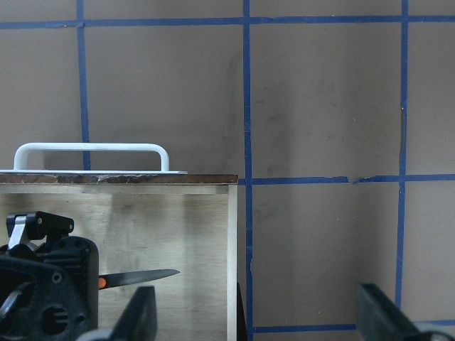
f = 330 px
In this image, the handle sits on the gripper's left.
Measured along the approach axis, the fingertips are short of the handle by 8 inches.
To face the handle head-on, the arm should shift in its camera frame up.
